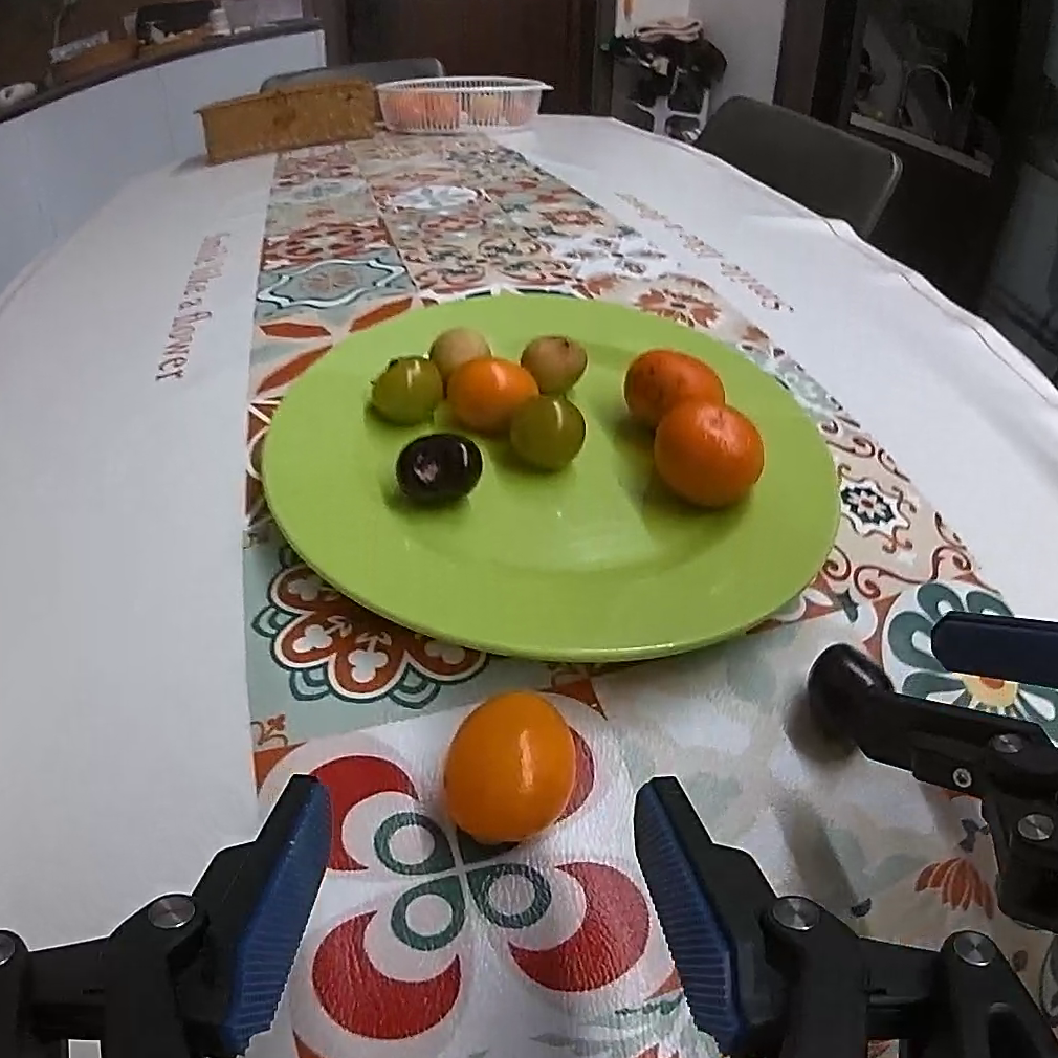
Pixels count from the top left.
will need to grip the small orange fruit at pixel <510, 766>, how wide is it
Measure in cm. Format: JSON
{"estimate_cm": 3.1}
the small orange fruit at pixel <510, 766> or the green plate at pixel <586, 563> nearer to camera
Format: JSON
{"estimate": "small orange fruit"}
